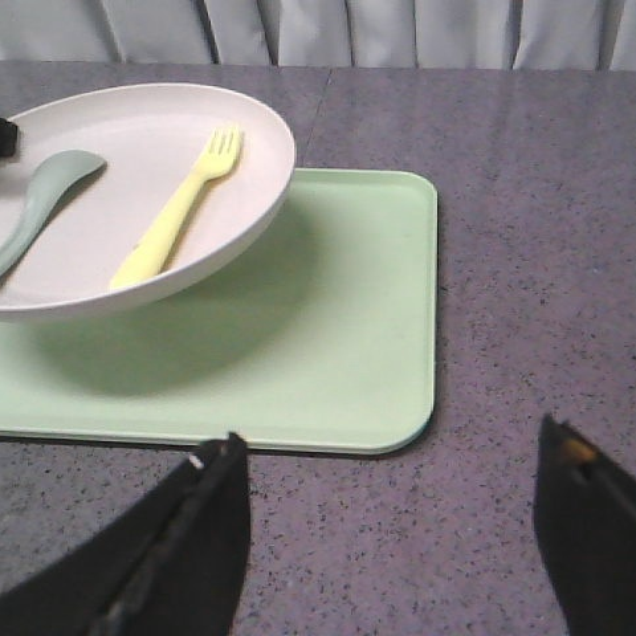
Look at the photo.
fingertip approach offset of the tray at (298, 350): 10.2 inches
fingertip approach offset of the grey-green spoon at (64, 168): 13.0 inches
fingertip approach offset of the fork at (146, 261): 9.8 inches
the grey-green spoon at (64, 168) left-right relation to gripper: left
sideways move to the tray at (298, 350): 2.0 inches to the left
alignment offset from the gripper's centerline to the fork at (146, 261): 5.2 inches to the left, then 1.4 inches down
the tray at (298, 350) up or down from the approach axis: down
